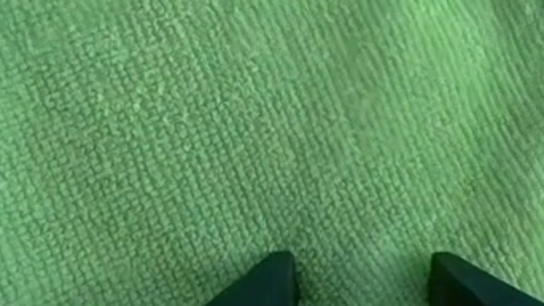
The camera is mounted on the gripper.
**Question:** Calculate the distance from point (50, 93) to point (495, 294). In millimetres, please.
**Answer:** roughly 90 mm

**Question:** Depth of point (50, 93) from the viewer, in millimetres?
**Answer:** roughly 105 mm

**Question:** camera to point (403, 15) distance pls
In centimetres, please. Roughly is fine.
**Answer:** roughly 11 cm

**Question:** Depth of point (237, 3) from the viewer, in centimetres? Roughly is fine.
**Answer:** roughly 11 cm

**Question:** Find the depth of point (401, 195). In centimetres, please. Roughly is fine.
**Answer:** roughly 10 cm

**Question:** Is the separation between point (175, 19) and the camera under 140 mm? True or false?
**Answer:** true

